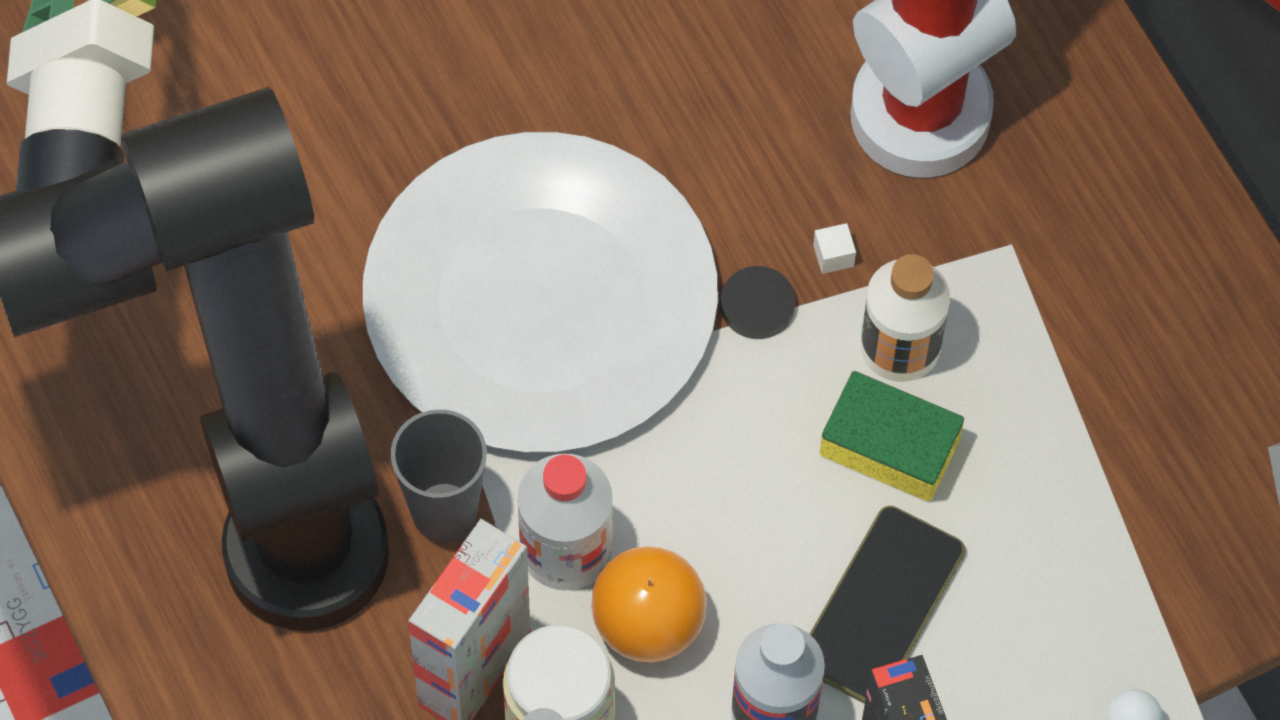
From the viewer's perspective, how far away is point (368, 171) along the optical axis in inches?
116.92

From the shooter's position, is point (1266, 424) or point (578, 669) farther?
point (1266, 424)

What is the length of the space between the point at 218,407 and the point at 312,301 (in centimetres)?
10.9

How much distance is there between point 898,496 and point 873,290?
0.507 ft

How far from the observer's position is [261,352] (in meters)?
2.543

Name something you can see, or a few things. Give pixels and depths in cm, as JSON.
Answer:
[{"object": "bottle", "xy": [777, 675], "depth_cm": 268.1}, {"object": "phone", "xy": [884, 598], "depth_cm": 282.0}]

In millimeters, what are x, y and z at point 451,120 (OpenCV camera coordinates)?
(-144, -183, 2989)

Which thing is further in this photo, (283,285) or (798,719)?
(798,719)

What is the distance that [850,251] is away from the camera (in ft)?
9.575

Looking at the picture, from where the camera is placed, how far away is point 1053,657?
2.811m

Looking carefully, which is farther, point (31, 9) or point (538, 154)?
point (538, 154)

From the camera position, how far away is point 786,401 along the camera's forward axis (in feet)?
9.492

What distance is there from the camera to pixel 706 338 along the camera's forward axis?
289.0cm

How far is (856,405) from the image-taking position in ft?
9.352

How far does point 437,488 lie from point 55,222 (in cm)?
44.7

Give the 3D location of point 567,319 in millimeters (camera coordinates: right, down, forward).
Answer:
(-54, -30, 2915)

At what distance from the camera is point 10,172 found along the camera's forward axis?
9.732 feet

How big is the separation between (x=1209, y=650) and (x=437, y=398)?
589mm
